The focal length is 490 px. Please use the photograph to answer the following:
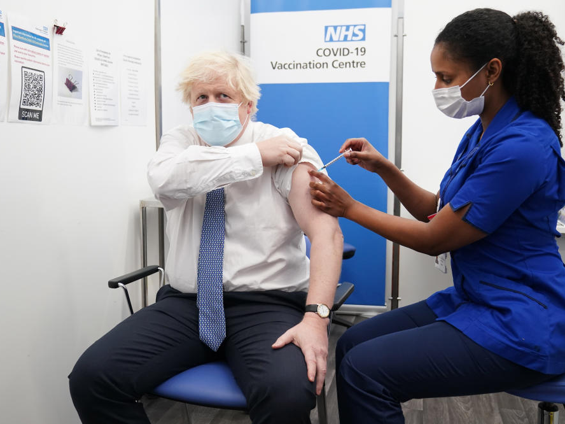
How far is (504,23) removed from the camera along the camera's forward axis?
1223 mm

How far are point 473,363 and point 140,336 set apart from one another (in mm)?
849

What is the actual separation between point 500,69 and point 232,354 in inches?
39.8

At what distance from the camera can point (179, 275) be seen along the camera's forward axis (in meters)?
1.51

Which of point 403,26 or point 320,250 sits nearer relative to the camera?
point 320,250

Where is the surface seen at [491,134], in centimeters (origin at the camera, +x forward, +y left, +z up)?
(128, -55, 20)

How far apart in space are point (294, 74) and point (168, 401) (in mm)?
2085

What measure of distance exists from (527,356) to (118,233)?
1635 millimetres

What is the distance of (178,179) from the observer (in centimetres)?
141

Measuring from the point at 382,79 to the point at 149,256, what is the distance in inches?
70.8

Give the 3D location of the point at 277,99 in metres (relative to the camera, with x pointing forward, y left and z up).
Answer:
(3.25, 0.03, 0.74)

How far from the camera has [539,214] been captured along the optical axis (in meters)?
1.18

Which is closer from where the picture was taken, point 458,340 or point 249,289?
point 458,340

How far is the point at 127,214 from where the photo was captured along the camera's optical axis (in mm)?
2194

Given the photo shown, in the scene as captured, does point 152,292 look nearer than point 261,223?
No

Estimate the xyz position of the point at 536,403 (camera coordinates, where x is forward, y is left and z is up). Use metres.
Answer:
(2.29, -1.19, -0.90)

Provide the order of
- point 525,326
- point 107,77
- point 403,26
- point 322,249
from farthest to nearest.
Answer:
point 403,26, point 107,77, point 322,249, point 525,326

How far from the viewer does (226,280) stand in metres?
1.43

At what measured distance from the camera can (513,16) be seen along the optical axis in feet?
4.17

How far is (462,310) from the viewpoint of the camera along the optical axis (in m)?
1.26

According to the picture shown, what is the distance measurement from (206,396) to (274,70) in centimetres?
243

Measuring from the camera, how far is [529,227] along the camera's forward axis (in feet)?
3.90

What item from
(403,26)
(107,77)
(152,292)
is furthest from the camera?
(403,26)
